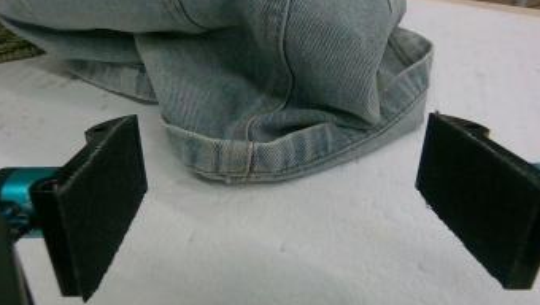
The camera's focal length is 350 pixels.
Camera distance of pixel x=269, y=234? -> I'd estimate 5.7 inches.
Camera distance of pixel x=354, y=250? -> I'd estimate 5.6 inches.
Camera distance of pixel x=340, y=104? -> I'd estimate 6.7 inches.
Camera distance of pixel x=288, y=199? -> I'd estimate 6.3 inches.
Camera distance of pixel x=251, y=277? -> I'd estimate 5.1 inches.
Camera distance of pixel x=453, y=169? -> I'd estimate 3.6 inches.
